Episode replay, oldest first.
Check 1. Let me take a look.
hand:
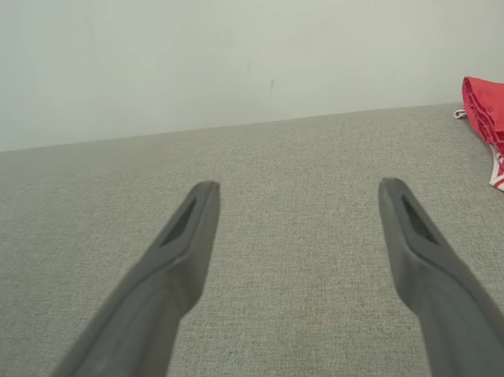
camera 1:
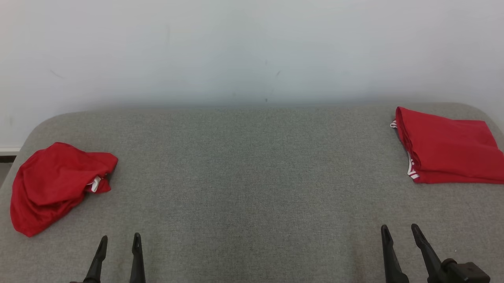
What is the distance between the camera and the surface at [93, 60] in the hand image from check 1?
approximately 68.5 centimeters
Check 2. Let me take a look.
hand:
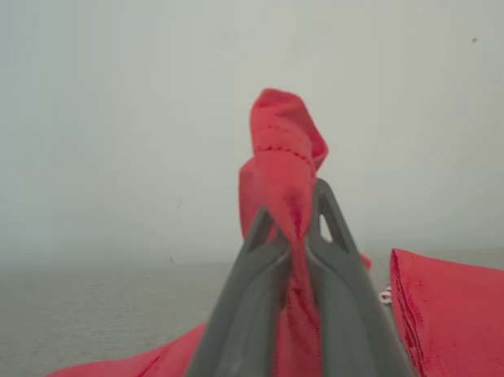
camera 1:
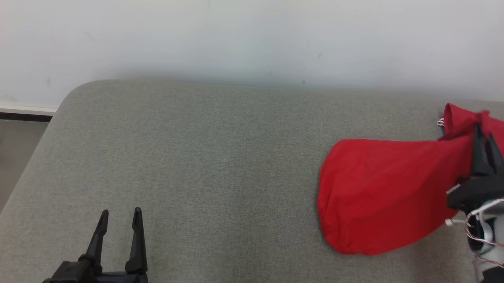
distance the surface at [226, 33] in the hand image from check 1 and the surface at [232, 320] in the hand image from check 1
approximately 48.7 centimeters
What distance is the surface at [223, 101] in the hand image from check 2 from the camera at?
approximately 49.5 centimeters
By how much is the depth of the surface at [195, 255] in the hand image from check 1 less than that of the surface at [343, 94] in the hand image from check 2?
38.4 centimeters
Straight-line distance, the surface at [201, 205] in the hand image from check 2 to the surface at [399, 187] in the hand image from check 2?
approximately 27.1 centimeters
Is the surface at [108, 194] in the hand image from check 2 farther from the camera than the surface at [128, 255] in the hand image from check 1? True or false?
true
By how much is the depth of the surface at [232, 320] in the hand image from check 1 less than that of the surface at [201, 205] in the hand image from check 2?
31.3 centimeters
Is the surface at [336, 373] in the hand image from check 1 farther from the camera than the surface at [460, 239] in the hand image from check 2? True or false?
false
